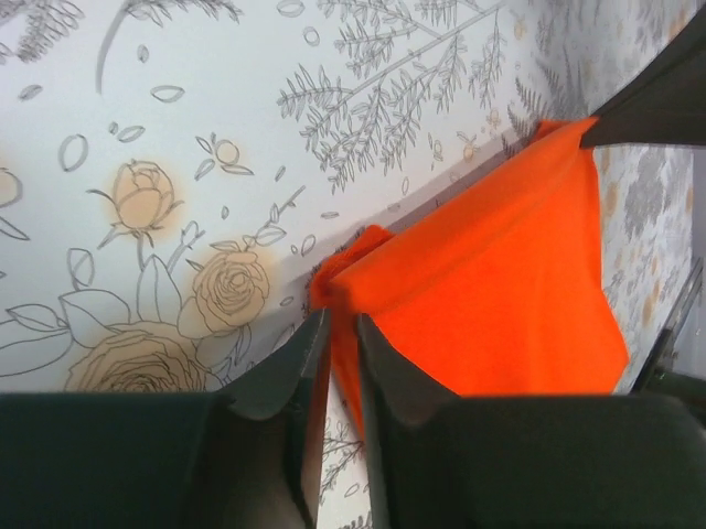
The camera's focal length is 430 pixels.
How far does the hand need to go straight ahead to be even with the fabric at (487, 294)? 0.051 m
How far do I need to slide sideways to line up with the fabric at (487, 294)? right by 0.075 m
